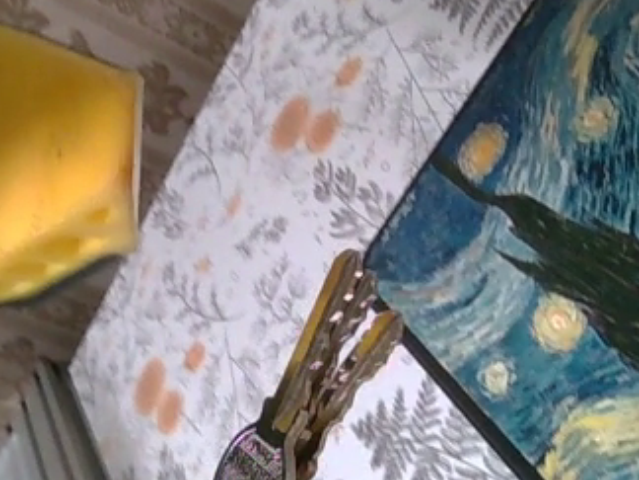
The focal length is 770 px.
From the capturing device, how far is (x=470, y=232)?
22.6cm

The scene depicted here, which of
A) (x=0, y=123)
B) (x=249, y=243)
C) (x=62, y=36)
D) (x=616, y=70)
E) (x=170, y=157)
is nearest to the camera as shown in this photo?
(x=0, y=123)

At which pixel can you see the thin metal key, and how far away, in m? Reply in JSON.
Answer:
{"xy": [320, 364], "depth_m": 0.106}

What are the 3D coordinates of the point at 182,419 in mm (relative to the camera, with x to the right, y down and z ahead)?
(-86, 112, 477)

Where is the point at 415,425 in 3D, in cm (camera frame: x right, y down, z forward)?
(4.0, 7.8, 33.1)

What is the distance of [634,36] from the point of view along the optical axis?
0.21 m

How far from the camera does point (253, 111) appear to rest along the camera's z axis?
0.55 m

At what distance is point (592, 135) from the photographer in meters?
0.20

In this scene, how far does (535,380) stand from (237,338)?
289 millimetres

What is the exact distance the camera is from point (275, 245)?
0.46m

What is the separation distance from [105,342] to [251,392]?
222 millimetres

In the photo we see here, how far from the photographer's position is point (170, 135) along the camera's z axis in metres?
0.70

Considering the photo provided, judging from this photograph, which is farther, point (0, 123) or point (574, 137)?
point (574, 137)

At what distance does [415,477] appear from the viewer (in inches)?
12.62

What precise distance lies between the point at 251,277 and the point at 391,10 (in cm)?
17.9

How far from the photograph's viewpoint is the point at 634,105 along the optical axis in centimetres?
19.9

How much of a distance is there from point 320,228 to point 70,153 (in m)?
0.33

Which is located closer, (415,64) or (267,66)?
(415,64)
